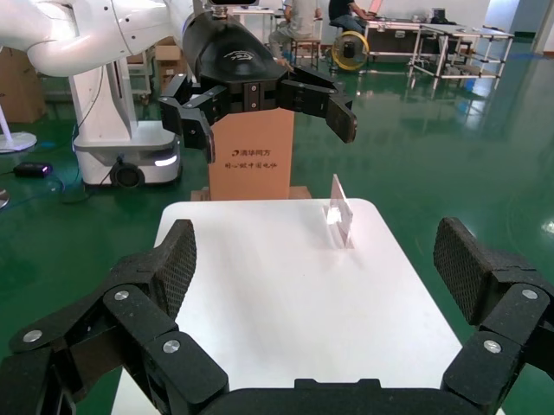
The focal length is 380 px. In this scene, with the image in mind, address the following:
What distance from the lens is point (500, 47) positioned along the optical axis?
4865mm

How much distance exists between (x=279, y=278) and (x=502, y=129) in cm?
309.7

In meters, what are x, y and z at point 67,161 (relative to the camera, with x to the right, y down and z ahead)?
(-1.408, -0.312, 2.601)

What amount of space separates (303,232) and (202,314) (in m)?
0.307

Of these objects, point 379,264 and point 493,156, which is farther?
point 493,156

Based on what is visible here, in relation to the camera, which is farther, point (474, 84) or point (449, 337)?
point (474, 84)

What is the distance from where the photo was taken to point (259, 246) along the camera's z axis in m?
0.838

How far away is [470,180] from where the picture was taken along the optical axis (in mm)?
2388

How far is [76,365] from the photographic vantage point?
9.3cm

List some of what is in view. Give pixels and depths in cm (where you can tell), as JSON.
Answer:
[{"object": "small clear stand", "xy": [340, 212]}, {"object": "orange-brown carton", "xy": [251, 165], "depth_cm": 165.9}]

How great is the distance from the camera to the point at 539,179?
2.388 meters

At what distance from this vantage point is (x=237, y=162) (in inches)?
65.01

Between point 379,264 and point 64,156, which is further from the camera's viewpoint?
point 64,156

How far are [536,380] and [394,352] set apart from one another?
1.070 m

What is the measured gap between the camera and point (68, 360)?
0.091 metres

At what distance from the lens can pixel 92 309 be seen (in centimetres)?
10.0

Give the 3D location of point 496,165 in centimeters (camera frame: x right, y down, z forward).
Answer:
(152.5, -29.2, 254.6)

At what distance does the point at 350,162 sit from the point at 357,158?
89mm
